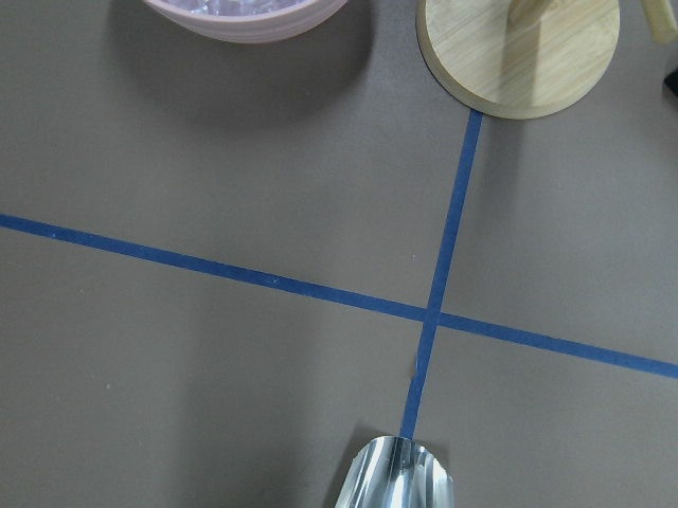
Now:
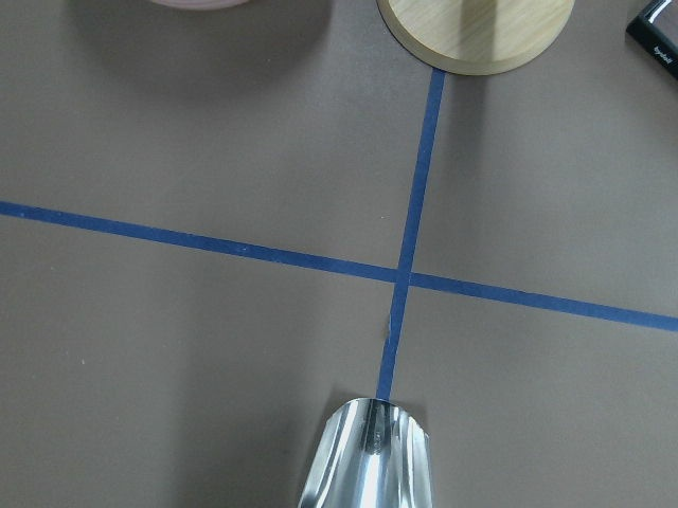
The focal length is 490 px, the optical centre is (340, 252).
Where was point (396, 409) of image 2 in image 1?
[421, 447]
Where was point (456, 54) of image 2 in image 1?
[495, 98]
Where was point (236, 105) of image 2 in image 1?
[273, 136]
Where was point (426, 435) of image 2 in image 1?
[448, 476]
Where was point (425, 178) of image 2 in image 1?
[458, 219]
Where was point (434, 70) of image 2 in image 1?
[472, 112]
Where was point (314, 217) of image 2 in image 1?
[345, 252]
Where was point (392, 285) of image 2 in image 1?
[420, 324]
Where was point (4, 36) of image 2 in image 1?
[43, 55]
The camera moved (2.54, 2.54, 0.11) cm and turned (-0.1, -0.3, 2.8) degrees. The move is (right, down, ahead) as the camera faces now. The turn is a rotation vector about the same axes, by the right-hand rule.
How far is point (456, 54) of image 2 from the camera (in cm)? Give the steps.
Match in image 1: (495, 98)
Lens distortion: small
Corrected for the turn = (495, 98) rotated by (0.1, 0.3, -2.8) degrees = (490, 89)
Shift in y = 89 - 54 = 35 px
Pixels from centre = 89 - 252 = -163 px
Depth = (focal length * move down - pixels from centre * move ahead) / shift = (490 * 2.54 - (-163) * 0.11) / 35 = (1244.6 - (-17.93)) / 35 = 1262.53 / 35 = 36.1 cm
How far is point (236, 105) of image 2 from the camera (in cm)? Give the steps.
Match in image 1: (273, 136)
Lens distortion: small
Corrected for the turn = (273, 136) rotated by (0.1, 0.3, -2.8) degrees = (270, 139)
Shift in x = 270 - 236 = 34 px
Pixels from centre = 270 - 340 = -70 px
Depth = (focal length * move right - pixels from centre * move ahead) / shift = (490 * 2.54 - (-70) * 0.11) / 34 = (1244.6 - (-7.7)) / 34 = 1252.3 / 34 = 36.8 cm
